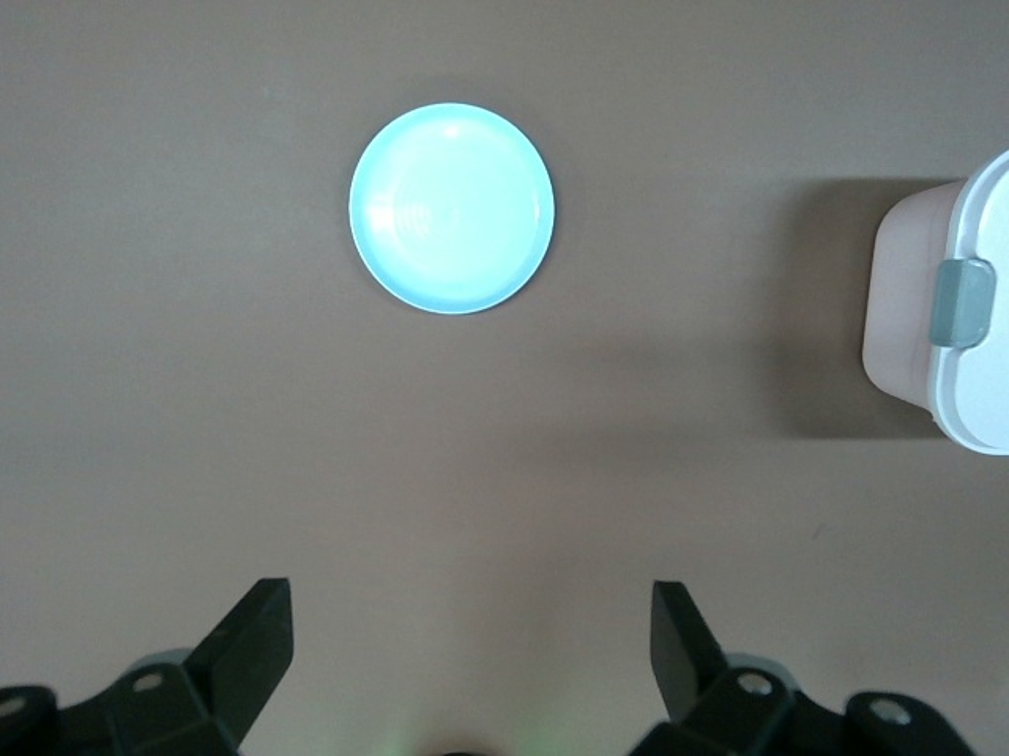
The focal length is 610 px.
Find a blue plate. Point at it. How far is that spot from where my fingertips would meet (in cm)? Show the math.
Where the fingertips would meet: at (471, 615), depth ≈ 16.4 cm
Blue plate: at (453, 210), depth ≈ 56.4 cm
Ahead = object depth − fingertip depth = 56.4 − 16.4 = 40.0 cm
Right of the fingertips ≈ -4.2 cm
Down from the fingertips ≈ -22.4 cm
Total distance = √(ahead² + right² + down²) = √(40.0² + (-4.2)² + (-22.4)²) = 46.0 cm
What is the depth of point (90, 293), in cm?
56.9
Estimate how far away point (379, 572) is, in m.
0.63
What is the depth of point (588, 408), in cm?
61.1
